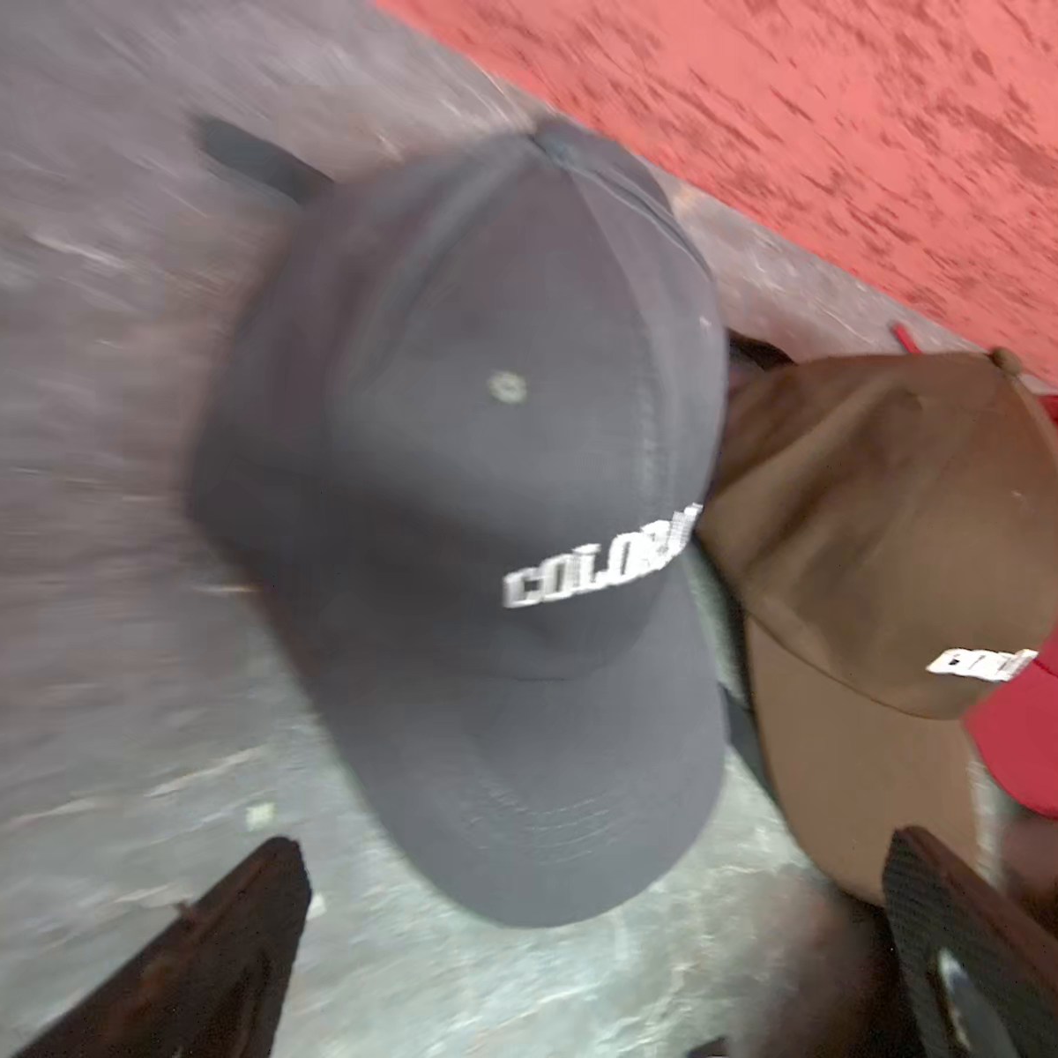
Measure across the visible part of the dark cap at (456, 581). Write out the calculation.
Actual size ~ 21.0 cm
Opposite edges: (455, 899), (458, 152)
Apparent size = sqrt((458 - 455)**2 + (899 - 152)**2) = 747 px
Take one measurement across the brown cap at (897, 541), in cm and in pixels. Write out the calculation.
Actual size ~ 22.0 cm
Opposite edges: (844, 358), (972, 799)
Apparent size = sqrt((972 - 844)**2 + (799 - 358)**2) = 459 px
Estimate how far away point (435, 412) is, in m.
0.14
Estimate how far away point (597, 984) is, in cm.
20.5
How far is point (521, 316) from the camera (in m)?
0.14
